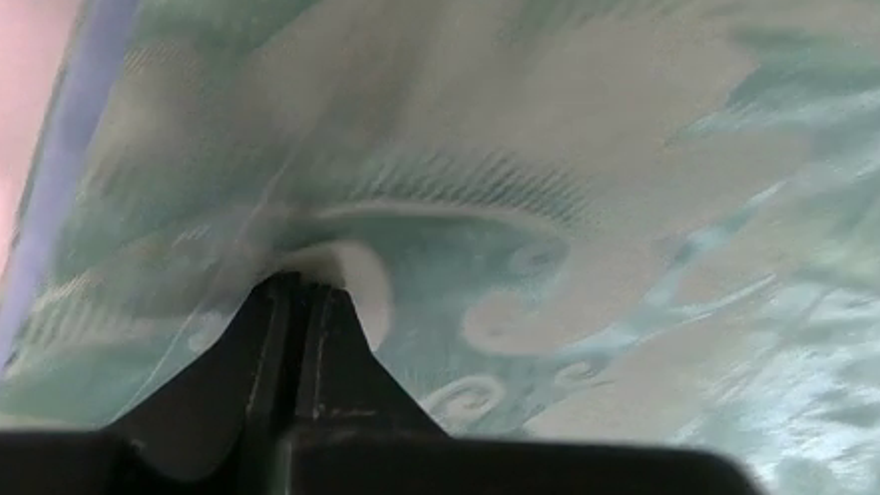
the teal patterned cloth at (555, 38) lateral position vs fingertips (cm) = right 3.8
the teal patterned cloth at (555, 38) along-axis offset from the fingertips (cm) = 0.8
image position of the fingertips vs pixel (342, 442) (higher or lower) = higher
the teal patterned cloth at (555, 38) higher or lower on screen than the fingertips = higher
